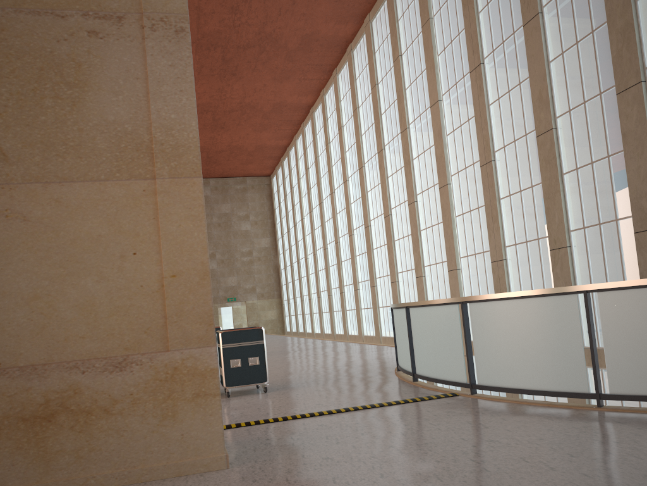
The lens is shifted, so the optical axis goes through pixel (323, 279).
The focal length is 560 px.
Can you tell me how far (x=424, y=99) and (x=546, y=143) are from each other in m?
9.06

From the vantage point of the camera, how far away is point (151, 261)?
21.9 ft

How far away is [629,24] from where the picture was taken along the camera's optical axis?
13451 mm

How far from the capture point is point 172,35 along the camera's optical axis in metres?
6.91

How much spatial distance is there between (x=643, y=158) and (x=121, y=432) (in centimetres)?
1300

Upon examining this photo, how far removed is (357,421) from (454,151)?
53.2 ft

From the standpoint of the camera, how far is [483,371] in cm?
970

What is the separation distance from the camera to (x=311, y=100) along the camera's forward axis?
4137 centimetres

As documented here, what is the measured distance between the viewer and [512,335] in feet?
29.8

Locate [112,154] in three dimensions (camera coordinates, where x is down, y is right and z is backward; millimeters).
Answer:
(-1492, -2506, -6650)

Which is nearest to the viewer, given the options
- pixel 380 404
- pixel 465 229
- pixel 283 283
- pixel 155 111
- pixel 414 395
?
pixel 155 111

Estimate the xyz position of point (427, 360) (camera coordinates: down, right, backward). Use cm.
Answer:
(165, 213, -1147)

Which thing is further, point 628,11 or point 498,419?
point 628,11

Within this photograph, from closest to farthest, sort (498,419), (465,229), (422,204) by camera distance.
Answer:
(498,419)
(465,229)
(422,204)

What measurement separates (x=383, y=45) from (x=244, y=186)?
35.2 m

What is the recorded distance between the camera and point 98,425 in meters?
6.35

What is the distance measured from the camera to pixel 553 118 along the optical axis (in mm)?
16411

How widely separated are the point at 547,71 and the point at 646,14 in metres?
3.49

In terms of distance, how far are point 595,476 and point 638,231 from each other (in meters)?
10.4

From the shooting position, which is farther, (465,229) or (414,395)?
(465,229)

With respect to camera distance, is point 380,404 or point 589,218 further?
point 589,218

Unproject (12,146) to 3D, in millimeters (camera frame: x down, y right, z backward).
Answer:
(-1519, -3554, -6386)

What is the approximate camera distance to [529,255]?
716 inches
